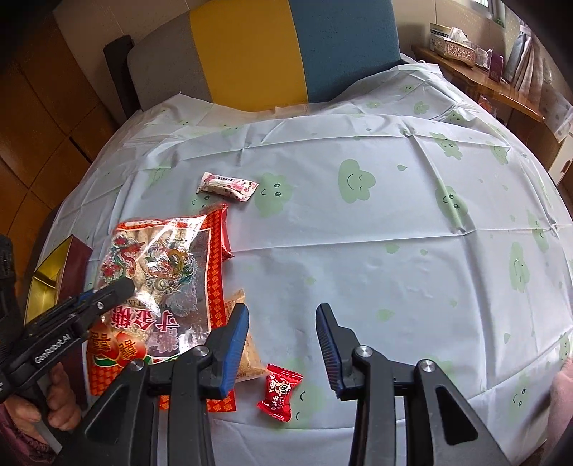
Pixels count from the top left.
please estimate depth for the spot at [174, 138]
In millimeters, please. 428
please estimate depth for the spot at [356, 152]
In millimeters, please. 258
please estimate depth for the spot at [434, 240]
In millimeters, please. 186
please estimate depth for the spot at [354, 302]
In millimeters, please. 178
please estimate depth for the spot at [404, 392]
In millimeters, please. 57
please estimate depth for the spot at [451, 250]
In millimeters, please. 176
